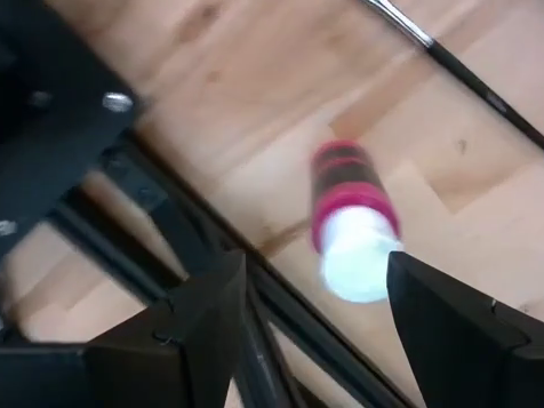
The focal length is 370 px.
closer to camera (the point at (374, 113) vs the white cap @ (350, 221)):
white cap @ (350, 221)
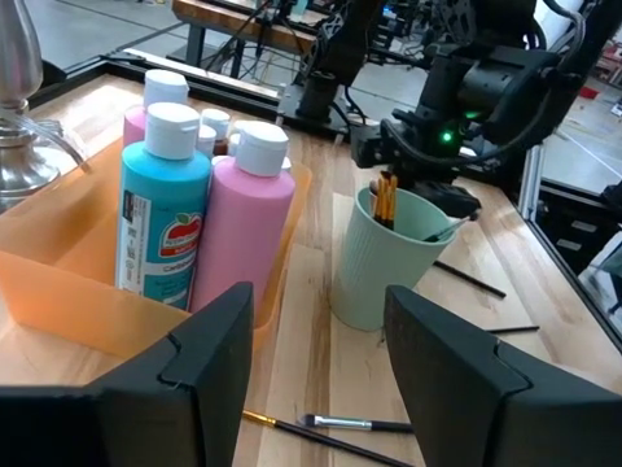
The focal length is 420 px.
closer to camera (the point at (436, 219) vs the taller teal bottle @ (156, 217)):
taller teal bottle @ (156, 217)
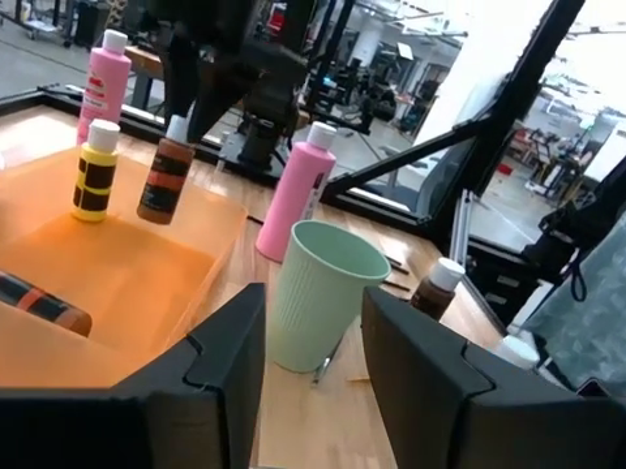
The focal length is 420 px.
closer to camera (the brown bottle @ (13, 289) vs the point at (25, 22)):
brown bottle @ (13, 289)
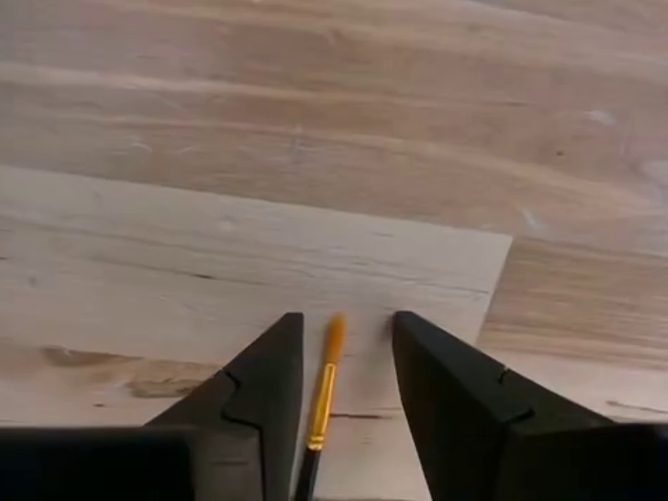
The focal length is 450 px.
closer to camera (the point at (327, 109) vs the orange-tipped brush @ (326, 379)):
point at (327, 109)
